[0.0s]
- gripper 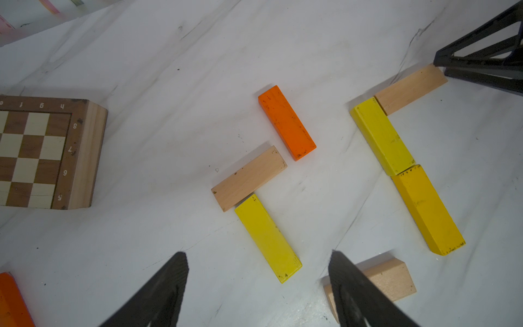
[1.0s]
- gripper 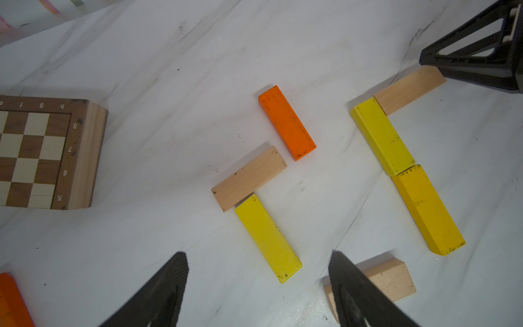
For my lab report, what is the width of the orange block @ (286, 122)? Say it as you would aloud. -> thirty-one millimetres
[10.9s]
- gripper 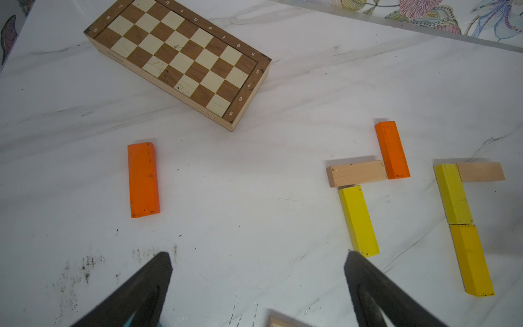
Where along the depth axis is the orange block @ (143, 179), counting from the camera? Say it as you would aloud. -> two hundred thirty-three millimetres
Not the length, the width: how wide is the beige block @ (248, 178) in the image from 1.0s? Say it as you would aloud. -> twenty-eight millimetres
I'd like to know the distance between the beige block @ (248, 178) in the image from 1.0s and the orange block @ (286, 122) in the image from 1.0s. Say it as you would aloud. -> seventy-seven millimetres
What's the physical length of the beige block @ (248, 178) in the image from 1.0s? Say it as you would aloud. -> eighty-seven millimetres
